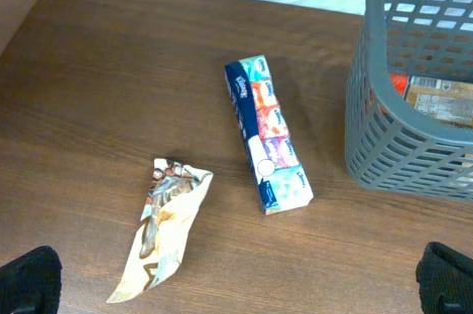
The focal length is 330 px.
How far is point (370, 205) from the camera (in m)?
0.525
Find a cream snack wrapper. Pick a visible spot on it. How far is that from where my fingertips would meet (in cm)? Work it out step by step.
Where the fingertips would meet: pixel (251, 264), depth ≈ 9.5 cm
Cream snack wrapper: pixel (181, 182), depth ≈ 47.7 cm
Ahead = object depth - fingertip depth = 47.7 - 9.5 = 38.2 cm
Right of the fingertips ≈ -10.7 cm
Down from the fingertips ≈ 1.6 cm
Distance = √(ahead² + right² + down²) = √(38.2² + (-10.7)² + 1.6²) = 39.7 cm
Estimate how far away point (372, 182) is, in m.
0.486
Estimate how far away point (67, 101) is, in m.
0.601
